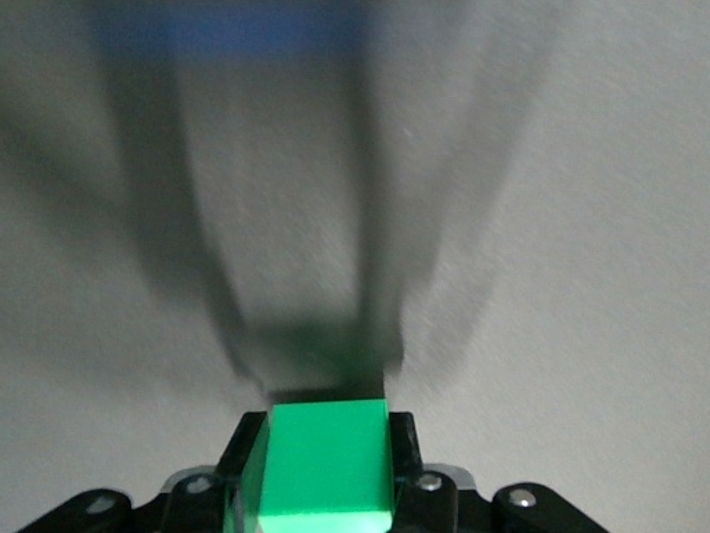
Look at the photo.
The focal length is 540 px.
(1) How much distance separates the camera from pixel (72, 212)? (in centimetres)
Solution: around 12.3 centimetres
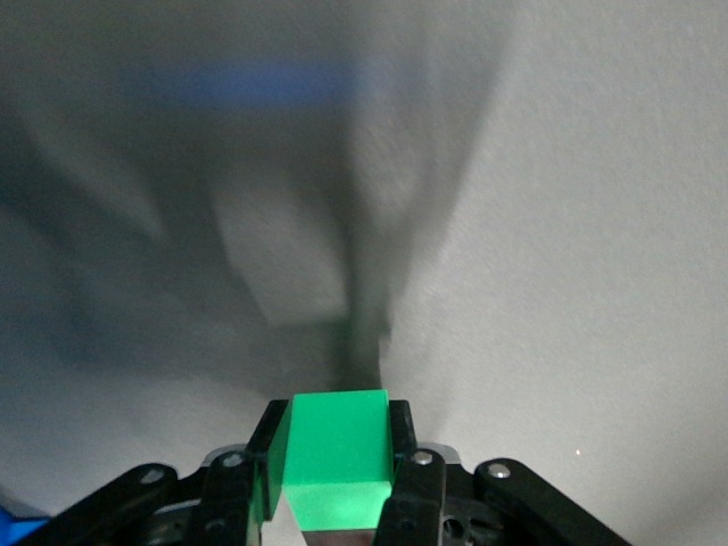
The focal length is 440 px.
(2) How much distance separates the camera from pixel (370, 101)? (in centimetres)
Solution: around 11.1 centimetres
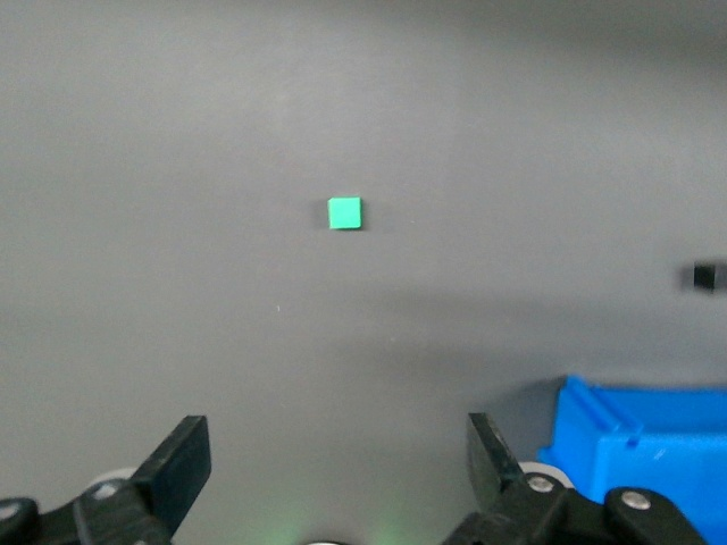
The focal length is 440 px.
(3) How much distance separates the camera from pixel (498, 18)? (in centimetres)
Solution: around 50.9 centimetres
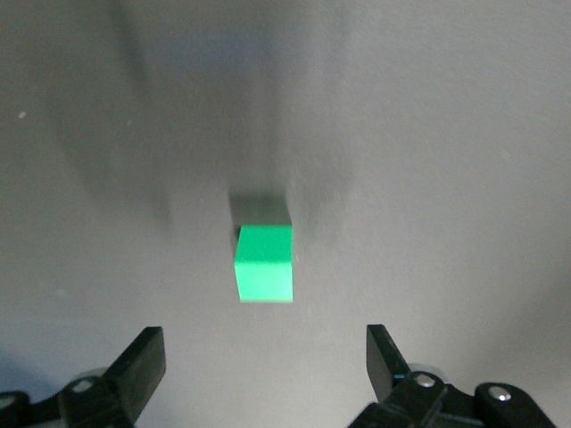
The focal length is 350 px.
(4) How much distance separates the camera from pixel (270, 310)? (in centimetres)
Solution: around 28.7 centimetres
